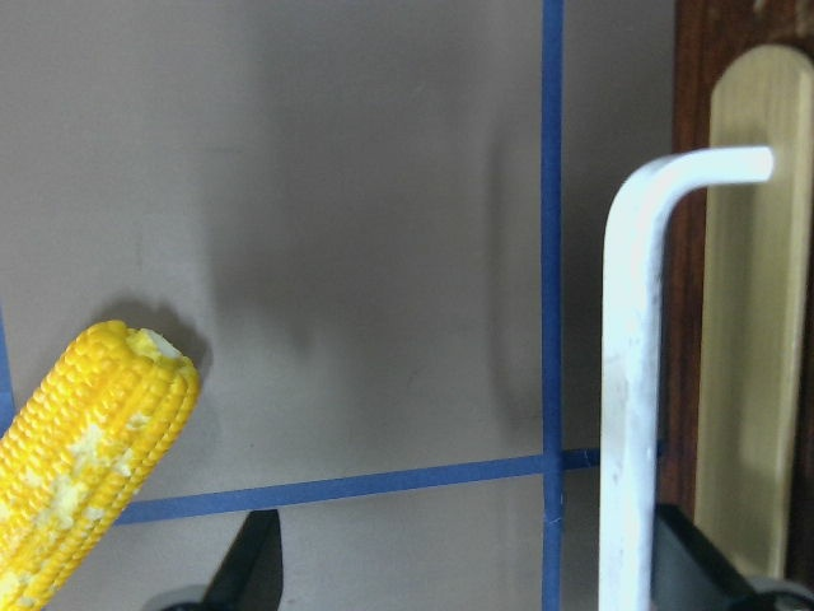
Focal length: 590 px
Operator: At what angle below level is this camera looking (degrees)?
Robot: Around 76°
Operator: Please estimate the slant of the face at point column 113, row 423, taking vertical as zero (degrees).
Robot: Around 88°
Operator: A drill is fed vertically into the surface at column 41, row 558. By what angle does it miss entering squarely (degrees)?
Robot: Around 27°
